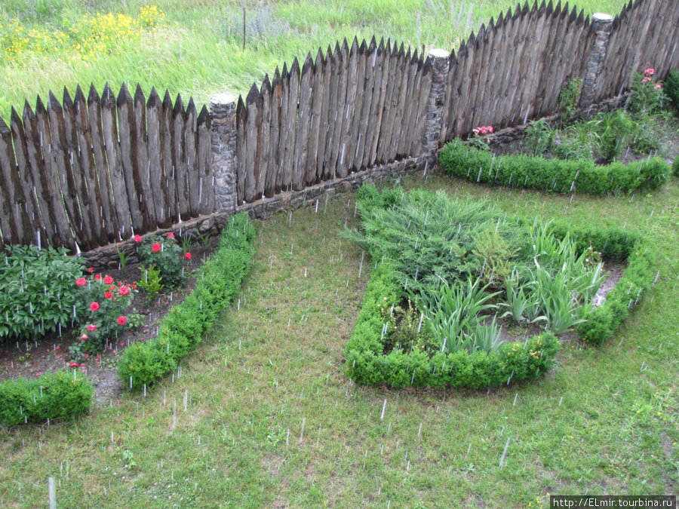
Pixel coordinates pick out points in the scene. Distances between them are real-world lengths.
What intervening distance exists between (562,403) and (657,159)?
5509 mm

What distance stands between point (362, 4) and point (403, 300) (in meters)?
10.8

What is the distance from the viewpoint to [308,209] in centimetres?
835

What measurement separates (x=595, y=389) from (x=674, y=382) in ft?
2.88

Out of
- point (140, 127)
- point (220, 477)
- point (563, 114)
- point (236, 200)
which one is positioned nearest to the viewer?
point (220, 477)

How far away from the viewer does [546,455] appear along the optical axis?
511 cm

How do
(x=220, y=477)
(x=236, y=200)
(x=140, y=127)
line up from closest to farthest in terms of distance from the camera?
(x=220, y=477), (x=140, y=127), (x=236, y=200)

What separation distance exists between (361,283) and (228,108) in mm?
2699

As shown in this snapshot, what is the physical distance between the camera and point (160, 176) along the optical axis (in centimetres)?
693

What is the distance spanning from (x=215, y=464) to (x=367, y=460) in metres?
1.31

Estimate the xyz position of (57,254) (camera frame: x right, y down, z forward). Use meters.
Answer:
(-3.11, 0.00, 6.27)

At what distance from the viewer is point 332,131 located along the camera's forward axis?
27.2 feet

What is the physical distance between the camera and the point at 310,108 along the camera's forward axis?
7.85 meters

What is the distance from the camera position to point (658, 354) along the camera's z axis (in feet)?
20.5

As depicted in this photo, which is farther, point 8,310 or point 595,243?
point 595,243

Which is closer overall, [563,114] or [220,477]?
[220,477]

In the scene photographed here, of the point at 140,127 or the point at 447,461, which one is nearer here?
the point at 447,461

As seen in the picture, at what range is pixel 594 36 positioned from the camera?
10.6 m

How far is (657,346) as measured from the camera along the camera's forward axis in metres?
6.32

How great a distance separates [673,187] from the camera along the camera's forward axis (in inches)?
373

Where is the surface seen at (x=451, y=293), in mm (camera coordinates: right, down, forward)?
(1231, 431, 6250)

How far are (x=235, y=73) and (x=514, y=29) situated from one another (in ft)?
16.8

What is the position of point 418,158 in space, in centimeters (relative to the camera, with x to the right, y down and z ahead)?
(131, -159, 941)
